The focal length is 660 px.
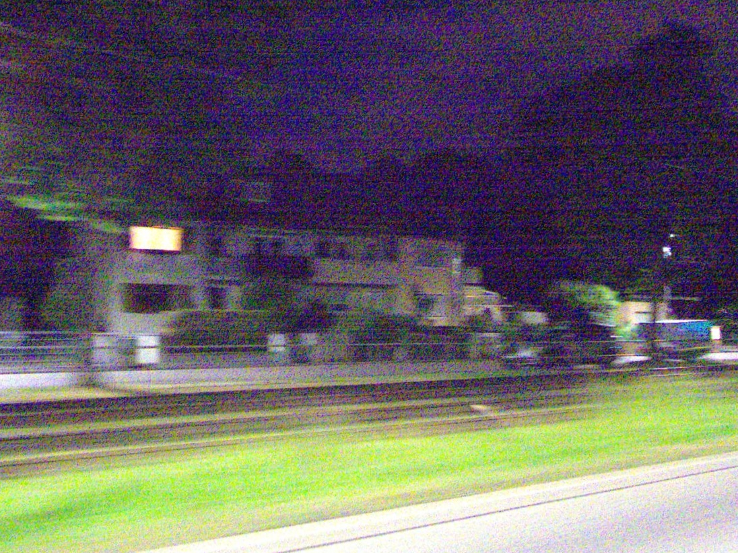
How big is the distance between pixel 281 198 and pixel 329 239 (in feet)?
11.1

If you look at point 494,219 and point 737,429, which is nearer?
point 737,429

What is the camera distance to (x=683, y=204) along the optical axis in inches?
1052

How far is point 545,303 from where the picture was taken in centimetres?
3823

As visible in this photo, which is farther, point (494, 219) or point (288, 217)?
point (494, 219)

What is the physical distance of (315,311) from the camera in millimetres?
31132

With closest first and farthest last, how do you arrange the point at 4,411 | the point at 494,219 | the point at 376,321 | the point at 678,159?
the point at 4,411, the point at 678,159, the point at 376,321, the point at 494,219

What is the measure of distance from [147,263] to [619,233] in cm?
1950

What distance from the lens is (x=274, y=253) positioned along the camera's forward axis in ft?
104

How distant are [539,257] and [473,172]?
10475 millimetres

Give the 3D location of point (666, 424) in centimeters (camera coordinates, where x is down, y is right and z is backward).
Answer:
(164, 339, -788)

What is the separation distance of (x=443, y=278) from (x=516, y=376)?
23.0 metres

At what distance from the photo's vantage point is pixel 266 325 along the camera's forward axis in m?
23.2

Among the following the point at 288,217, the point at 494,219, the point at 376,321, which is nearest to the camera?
the point at 376,321

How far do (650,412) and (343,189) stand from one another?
31066mm

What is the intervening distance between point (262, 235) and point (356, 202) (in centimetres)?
593

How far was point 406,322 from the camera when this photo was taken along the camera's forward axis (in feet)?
93.4

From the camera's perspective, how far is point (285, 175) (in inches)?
1454

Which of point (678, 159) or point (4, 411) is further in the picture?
point (678, 159)

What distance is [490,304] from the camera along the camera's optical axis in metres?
40.5

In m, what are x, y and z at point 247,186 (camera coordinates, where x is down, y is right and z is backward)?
(-4.42, -6.24, -33.53)

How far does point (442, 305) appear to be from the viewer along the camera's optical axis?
38.2 m

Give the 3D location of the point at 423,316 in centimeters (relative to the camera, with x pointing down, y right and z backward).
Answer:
(182, 245, -3117)
